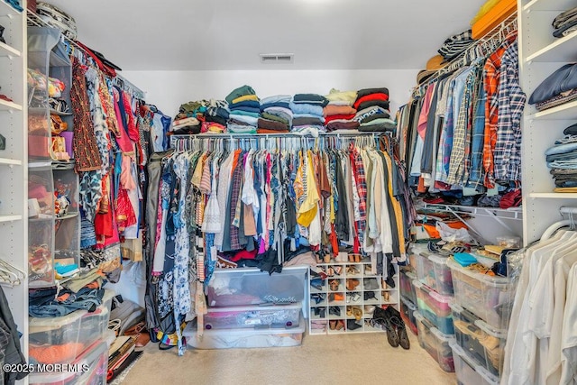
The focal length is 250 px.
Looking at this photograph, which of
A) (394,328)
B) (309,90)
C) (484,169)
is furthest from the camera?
(309,90)

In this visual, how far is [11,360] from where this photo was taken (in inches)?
38.1

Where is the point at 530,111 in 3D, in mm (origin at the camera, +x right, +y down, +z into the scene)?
(1103, -370, 1118)

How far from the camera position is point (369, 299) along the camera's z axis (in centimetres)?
218

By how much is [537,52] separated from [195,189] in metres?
2.07

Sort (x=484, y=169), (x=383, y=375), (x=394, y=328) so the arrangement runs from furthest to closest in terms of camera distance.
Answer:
(x=394, y=328) > (x=383, y=375) > (x=484, y=169)

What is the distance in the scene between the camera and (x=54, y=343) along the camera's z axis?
4.01ft

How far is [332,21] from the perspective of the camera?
172 centimetres

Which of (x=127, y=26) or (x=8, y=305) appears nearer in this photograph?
(x=8, y=305)

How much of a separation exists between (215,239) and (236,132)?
91 centimetres

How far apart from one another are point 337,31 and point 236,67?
995mm

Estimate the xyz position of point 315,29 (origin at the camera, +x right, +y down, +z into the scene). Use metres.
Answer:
(0.19, -1.19, 1.80)

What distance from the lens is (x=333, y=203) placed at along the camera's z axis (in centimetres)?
187

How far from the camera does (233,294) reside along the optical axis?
2064 mm

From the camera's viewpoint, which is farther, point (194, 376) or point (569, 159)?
point (194, 376)

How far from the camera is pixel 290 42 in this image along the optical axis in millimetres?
1963

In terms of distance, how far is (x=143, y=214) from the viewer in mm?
1925

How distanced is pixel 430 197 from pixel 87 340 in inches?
96.8

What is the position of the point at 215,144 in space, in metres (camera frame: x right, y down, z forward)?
(-0.63, -0.42, 2.15)

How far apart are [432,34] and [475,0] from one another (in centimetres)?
36

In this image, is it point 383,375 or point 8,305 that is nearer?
point 8,305

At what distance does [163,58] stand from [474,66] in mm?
2317

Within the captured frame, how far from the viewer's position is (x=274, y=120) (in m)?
2.11
